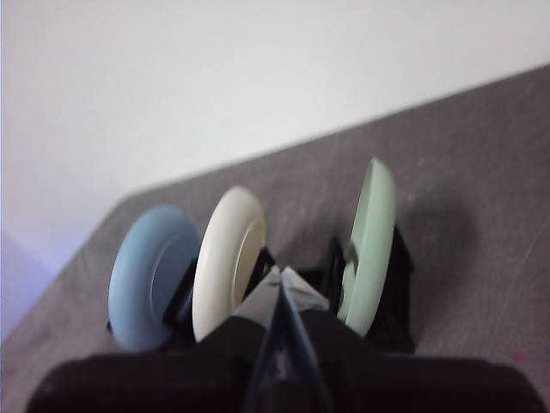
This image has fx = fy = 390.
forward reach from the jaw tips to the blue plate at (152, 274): 11.6in
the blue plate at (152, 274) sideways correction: left by 6.1in
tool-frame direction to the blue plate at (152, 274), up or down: down
